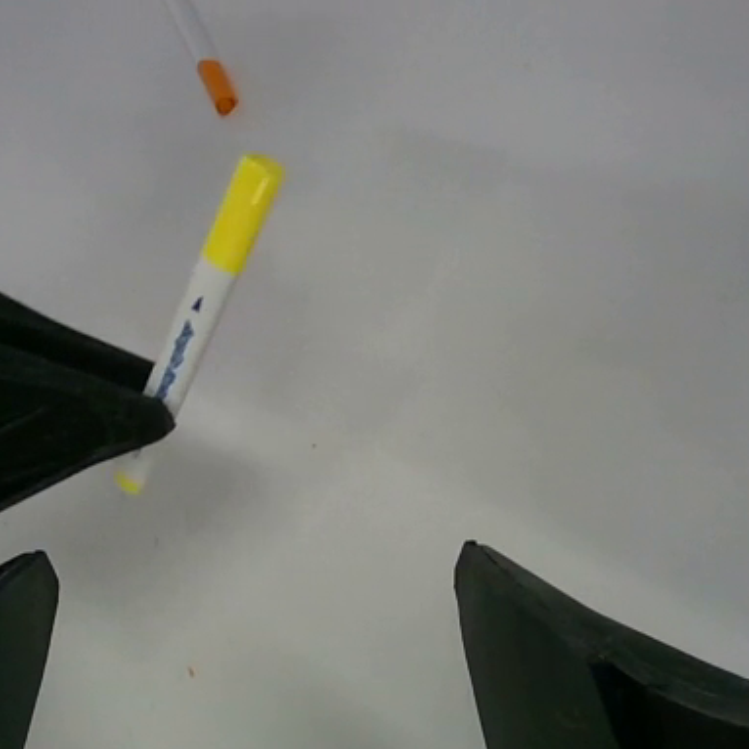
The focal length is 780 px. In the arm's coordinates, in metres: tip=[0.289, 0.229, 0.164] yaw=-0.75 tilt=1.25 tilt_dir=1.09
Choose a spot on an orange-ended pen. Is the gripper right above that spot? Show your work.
Orange-ended pen: pixel (202, 38)
Where the gripper would land: (532, 613)
Error right in the image: about -0.134 m
Error up in the image: about 0.304 m
Image right, in the arm's axes = (cos(yaw), sin(yaw)) = (cos(-0.75), sin(-0.75)) = (0.732, -0.682)
Image up, in the arm's axes = (-sin(yaw), cos(yaw)) = (0.682, 0.732)
Move = error right * image right + error up * image up = -0.134 * (0.732, -0.682) + 0.304 * (0.682, 0.732) = (0.109, 0.314) m
New position = tip + move = (0.289, 0.229) + (0.109, 0.314) = (0.398, 0.543) m
Length of the move = sqrt(0.109^2 + 0.314^2) = 0.332 m
Lined up (within 0.02 m)? 0.332 >= 0.02, so no
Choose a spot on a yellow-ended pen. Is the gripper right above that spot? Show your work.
Yellow-ended pen: pixel (259, 176)
Where the gripper would land: (532, 613)
Error right in the image: about -0.014 m
Error up in the image: about 0.105 m
Image right, in the arm's axes = (cos(yaw), sin(yaw)) = (cos(-0.75), sin(-0.75)) = (0.732, -0.682)
Image up, in the arm's axes = (-sin(yaw), cos(yaw)) = (0.682, 0.732)
Move = error right * image right + error up * image up = -0.014 * (0.732, -0.682) + 0.105 * (0.682, 0.732) = (0.061, 0.086) m
New position = tip + move = (0.289, 0.229) + (0.061, 0.086) = (0.350, 0.315) m
Length of the move = sqrt(0.061^2 + 0.086^2) = 0.105 m
Lined up (within 0.02 m)? 0.105 >= 0.02, so no
